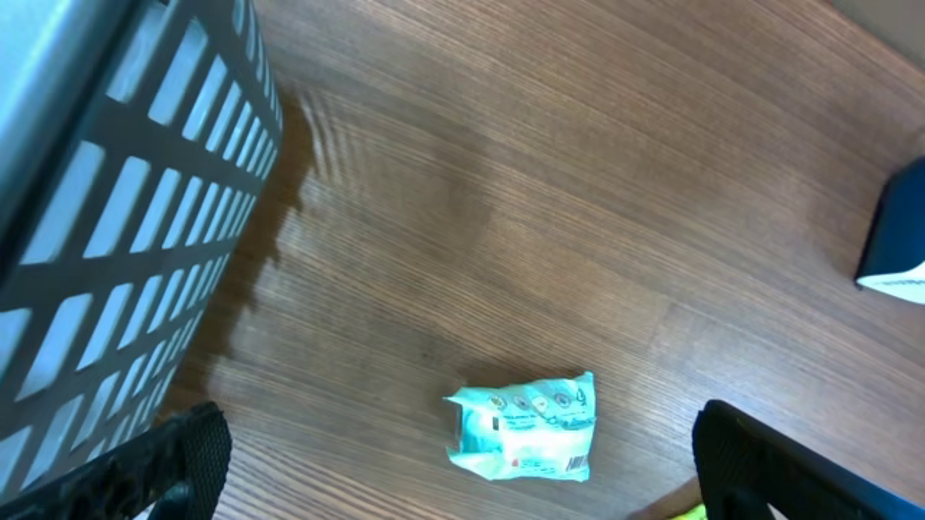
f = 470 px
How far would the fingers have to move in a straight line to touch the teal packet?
23.5 cm

